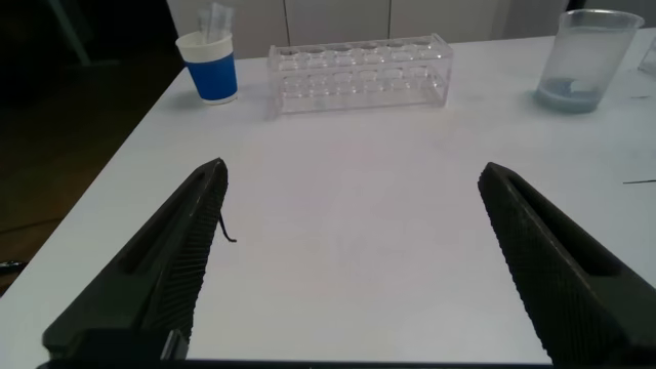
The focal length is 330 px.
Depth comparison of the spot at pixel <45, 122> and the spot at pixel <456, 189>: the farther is the spot at pixel <45, 122>.
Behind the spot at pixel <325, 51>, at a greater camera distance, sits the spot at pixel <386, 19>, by 81.5 centimeters.
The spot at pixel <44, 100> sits 249.2 centimeters from the camera.
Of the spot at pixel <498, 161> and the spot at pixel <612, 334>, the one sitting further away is the spot at pixel <498, 161>.
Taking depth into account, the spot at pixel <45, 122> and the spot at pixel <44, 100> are 40.8 centimeters apart.
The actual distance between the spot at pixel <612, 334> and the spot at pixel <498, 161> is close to 32.9 centimeters.
